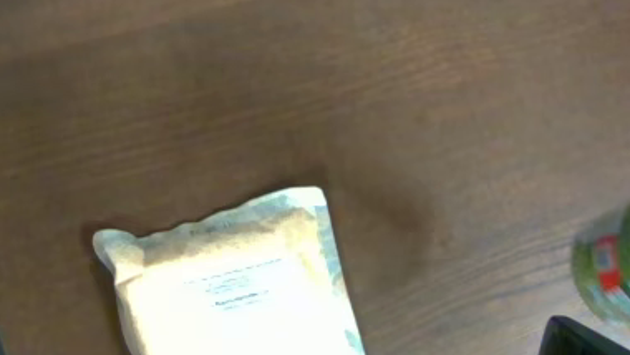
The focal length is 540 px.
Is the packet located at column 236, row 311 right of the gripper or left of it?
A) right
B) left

B

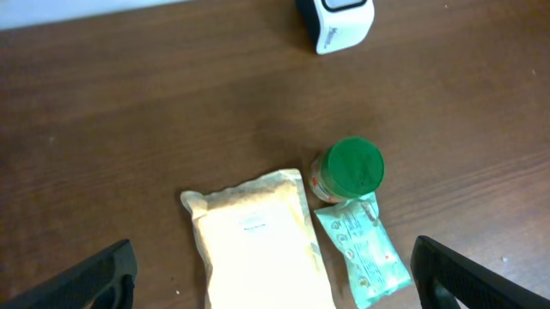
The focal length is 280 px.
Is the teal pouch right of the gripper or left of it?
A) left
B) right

B

